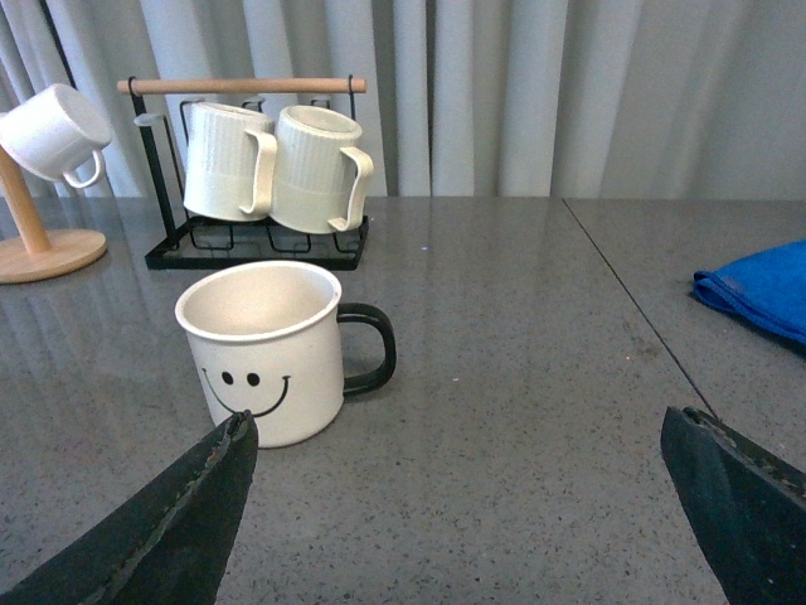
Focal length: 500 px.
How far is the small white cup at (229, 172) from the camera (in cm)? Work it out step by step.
Actual size ≈ 10.3 cm
Opposite edges: (226, 219), (234, 107)
Size in pixels = sqrt((234 - 226)^2 + (219 - 107)^2) = 112 px
Depth = focal length * actual size / size in pixels = 500 * 10.3 / 112 = 46.0 cm
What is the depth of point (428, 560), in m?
0.244
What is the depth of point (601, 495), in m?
0.276
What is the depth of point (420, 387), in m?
0.361
